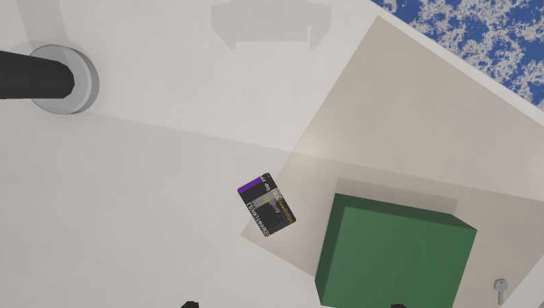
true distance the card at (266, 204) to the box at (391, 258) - 7.1 inches
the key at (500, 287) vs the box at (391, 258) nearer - the box
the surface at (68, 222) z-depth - 16.5 inches
